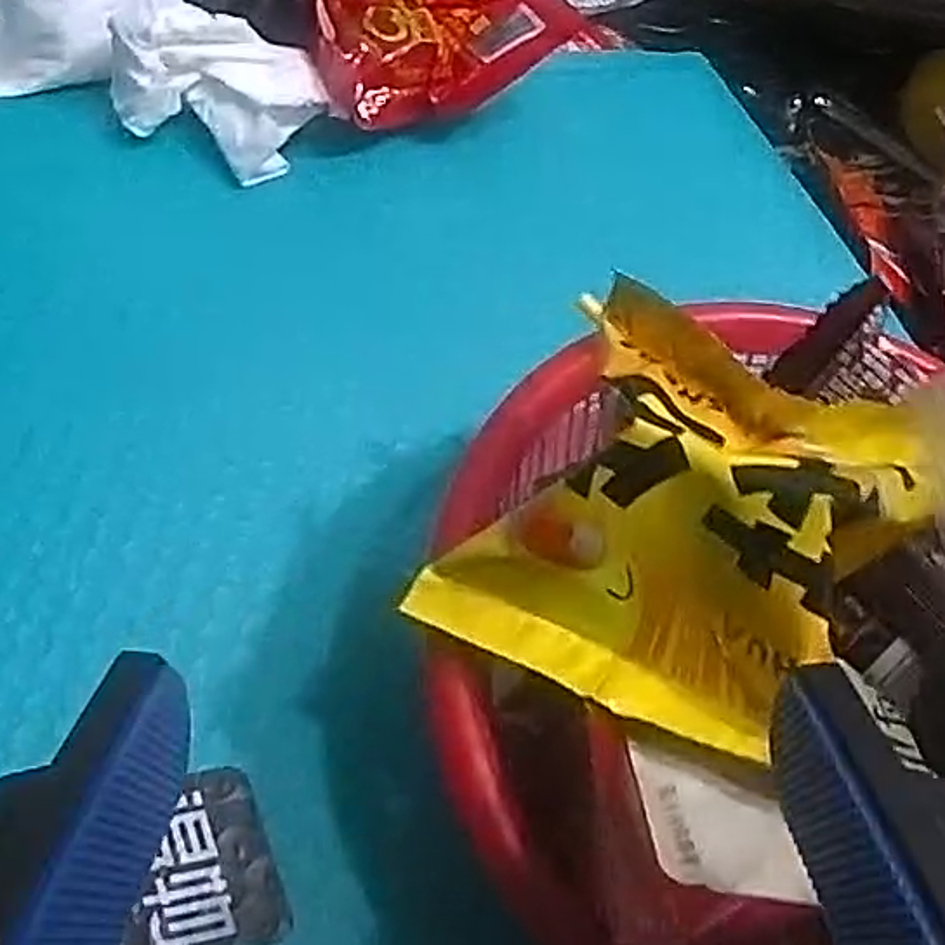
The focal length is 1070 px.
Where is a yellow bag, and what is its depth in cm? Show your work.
Location: (662, 582)
Opposite edges: (600, 704), (754, 376)
Apparent span = √((754 − 600)² + (704 − 376)²) = 362 px
Physical span ≈ 5.7 cm
Distance from the camera = focal length × physical span / apparent span = 1070 × 5.7 / 362 = 16.8 cm
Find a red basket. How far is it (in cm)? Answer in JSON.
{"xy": [556, 417], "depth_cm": 20.9}
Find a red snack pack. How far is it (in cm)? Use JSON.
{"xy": [402, 49], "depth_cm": 31.4}
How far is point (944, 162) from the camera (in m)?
0.38
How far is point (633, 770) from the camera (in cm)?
14.8
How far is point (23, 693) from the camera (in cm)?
20.2
